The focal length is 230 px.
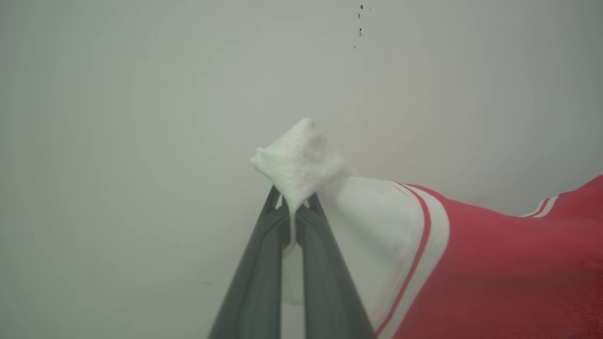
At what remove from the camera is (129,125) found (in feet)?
1.08

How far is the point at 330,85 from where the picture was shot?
1.384ft

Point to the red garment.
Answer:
(509, 268)

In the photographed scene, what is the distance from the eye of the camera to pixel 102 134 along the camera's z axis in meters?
0.32

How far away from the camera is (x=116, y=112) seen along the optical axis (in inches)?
12.73

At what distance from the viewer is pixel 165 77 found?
0.34 meters

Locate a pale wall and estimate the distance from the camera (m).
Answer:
[141, 94], 0.330 m

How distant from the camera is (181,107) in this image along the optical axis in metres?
0.35

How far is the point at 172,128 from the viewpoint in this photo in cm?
35.1

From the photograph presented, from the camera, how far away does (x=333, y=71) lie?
41.9cm
